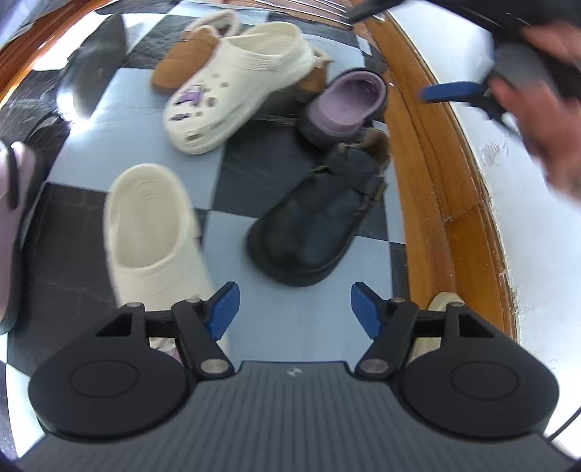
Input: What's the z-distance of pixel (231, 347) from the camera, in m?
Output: 0.286
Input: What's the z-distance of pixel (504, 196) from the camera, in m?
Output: 0.349
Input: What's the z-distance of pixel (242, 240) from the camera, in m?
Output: 0.340
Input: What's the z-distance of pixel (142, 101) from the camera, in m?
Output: 0.367
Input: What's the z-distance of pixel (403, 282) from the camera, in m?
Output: 0.392
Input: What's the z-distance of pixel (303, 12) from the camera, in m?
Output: 0.654
